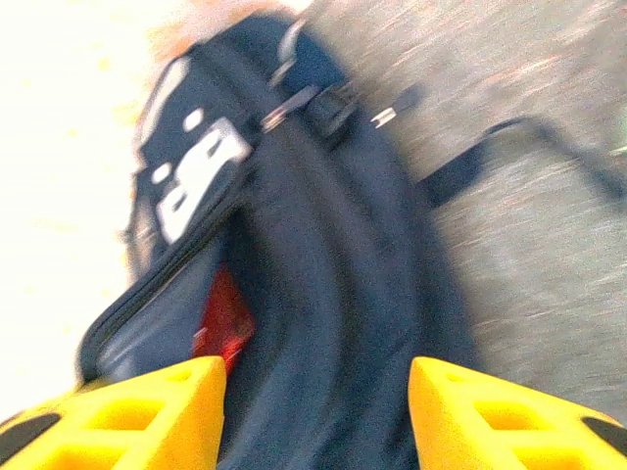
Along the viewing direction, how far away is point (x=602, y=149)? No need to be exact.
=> about 19 centimeters
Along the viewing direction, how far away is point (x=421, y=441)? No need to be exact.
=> about 8 centimeters
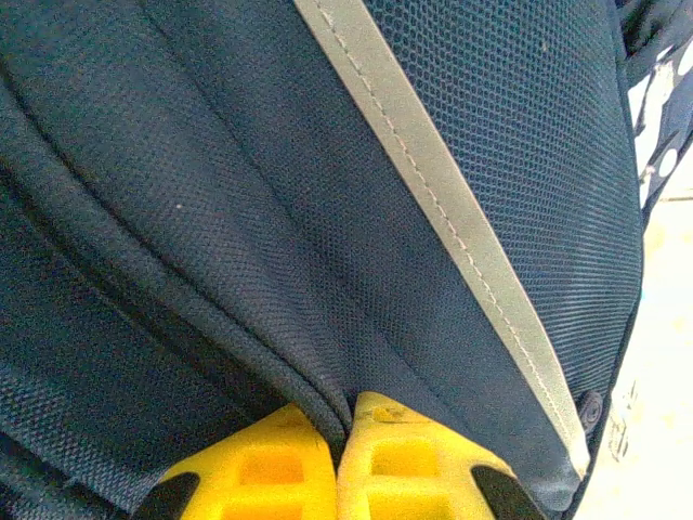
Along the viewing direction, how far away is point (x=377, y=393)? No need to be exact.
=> about 9 centimeters
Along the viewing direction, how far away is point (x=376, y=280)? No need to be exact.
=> about 9 centimeters
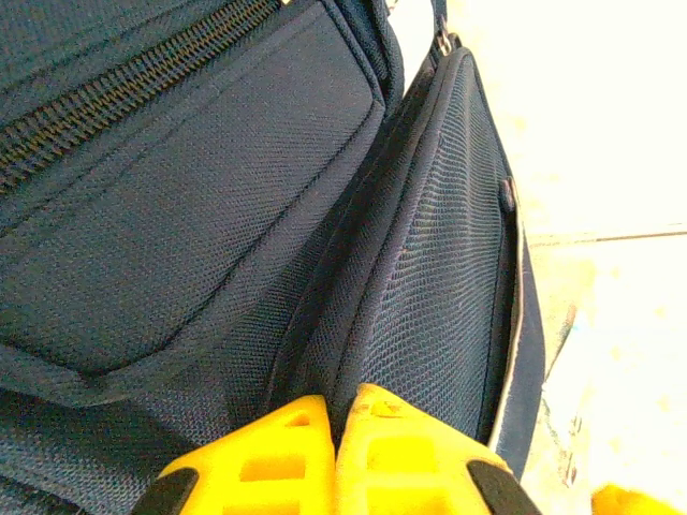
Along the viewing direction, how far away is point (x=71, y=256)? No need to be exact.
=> about 9 centimeters
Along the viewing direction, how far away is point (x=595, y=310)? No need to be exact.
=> about 74 centimeters
